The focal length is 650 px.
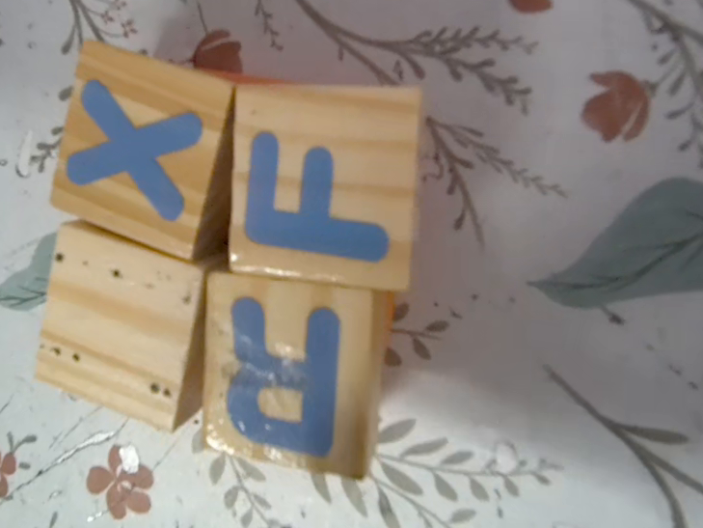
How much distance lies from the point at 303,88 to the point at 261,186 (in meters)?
0.02

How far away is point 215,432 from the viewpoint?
11.2 cm

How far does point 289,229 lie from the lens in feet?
0.34

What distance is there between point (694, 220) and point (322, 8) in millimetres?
77

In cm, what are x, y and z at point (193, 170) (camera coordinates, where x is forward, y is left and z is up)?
(10.5, 2.7, 1.5)

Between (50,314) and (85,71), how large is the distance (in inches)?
1.65

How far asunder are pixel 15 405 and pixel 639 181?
0.15 meters

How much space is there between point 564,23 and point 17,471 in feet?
0.51

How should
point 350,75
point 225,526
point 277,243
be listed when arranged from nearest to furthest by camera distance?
point 277,243
point 350,75
point 225,526

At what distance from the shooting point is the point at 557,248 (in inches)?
4.95

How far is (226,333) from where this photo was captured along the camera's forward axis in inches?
4.30

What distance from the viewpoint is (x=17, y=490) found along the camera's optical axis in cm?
15.8

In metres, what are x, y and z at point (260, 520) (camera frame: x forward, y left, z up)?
(0.146, 0.021, -0.052)

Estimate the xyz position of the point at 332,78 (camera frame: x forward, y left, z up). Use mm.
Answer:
(129, 4, 35)

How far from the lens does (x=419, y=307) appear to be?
13.2 centimetres

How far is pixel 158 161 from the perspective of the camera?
0.11 m

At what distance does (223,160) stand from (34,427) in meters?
0.09

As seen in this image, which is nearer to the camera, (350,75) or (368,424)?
(368,424)

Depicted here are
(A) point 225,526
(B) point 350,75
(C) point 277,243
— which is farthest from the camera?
(A) point 225,526

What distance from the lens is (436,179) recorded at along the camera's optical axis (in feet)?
0.42

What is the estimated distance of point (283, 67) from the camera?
0.427ft

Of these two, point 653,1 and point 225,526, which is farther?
point 225,526
